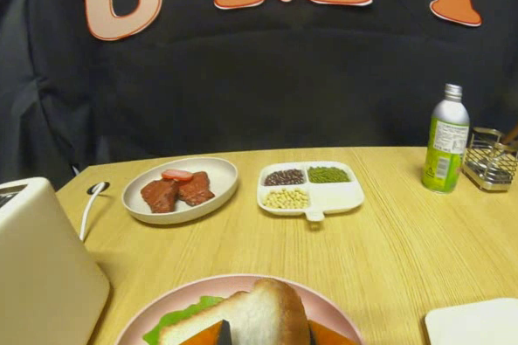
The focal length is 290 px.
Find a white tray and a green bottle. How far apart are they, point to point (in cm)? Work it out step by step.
White tray: pixel (336, 196), depth ≈ 43.7 cm
Green bottle: pixel (449, 131), depth ≈ 37.2 cm
Difference in the image plane ≈ 21.8 cm
Depth difference = 43.7 - 37.2 = 6.5 cm
Straight-line distance = sqrt(difference in the image plane^2 + depth difference^2) = sqrt(21.8^2 + 6.5^2) = 22.7 cm
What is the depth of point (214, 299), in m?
0.261
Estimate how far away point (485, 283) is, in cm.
25.0
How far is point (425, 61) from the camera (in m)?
0.542
